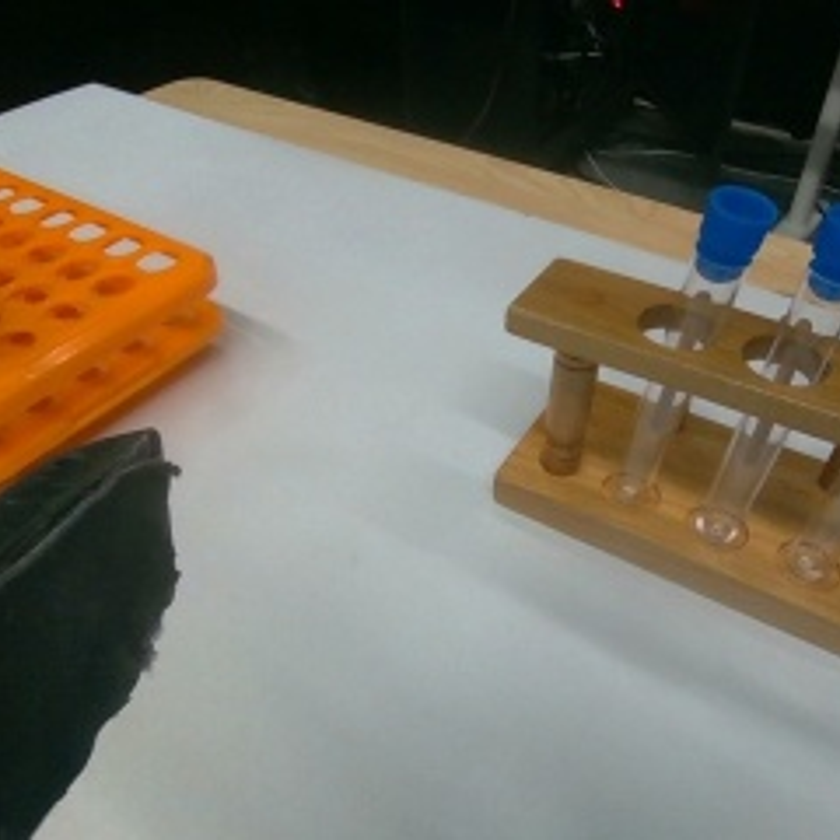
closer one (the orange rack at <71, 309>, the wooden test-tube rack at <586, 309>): The wooden test-tube rack.
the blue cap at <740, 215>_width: 14 mm.
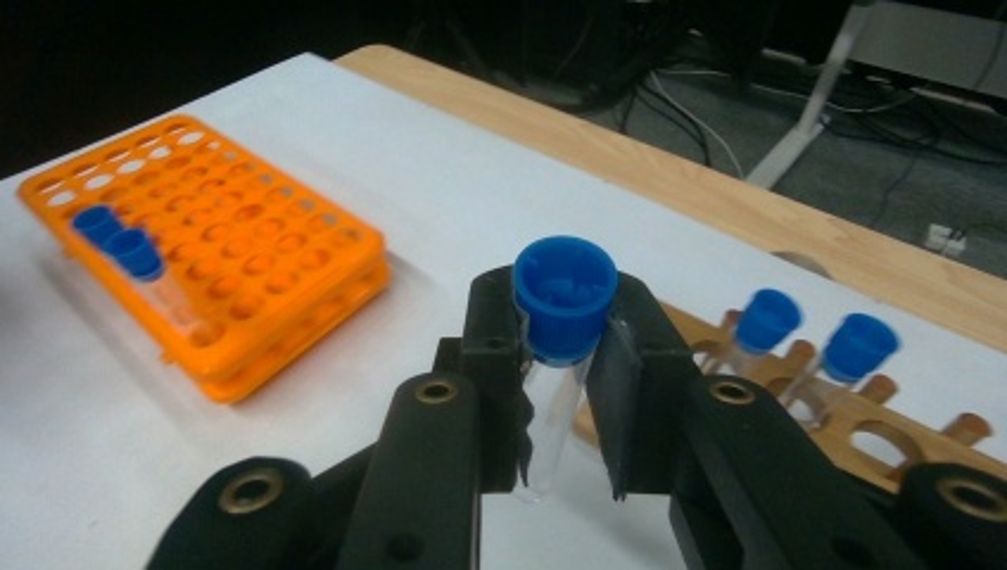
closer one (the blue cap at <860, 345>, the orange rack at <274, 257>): The blue cap.
